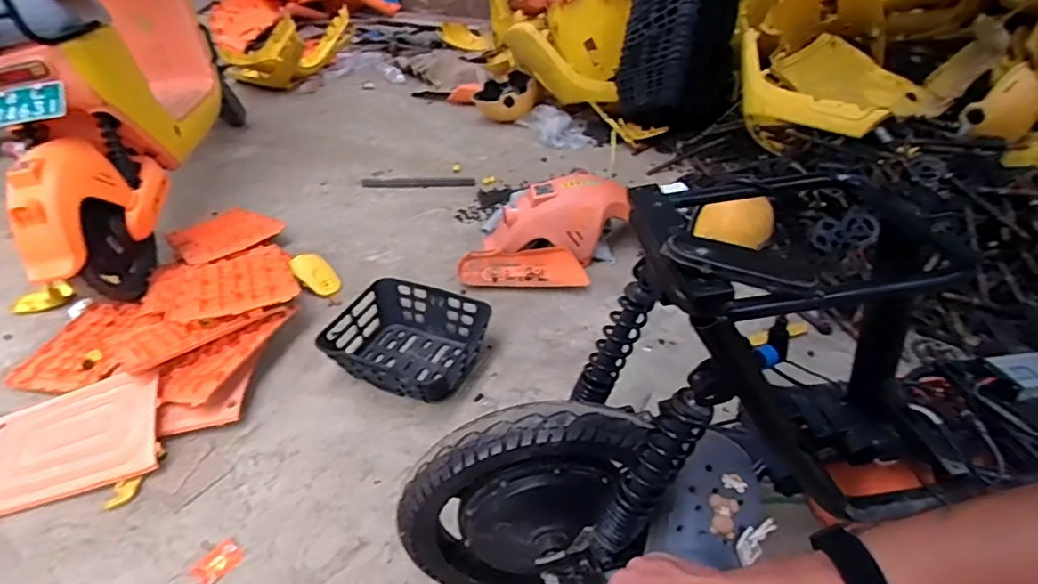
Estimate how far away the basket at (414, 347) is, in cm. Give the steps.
Edge pixels: (333, 319), (476, 363)
Actual size ≈ 33.8 cm
Size in pixels = √((476 - 333)² + (363 - 319)²) = 150 px
Focal length ≈ 580 px
Depth = focal length · actual size / size in pixels = 580 · 33.8 / 150 = 130.7 cm
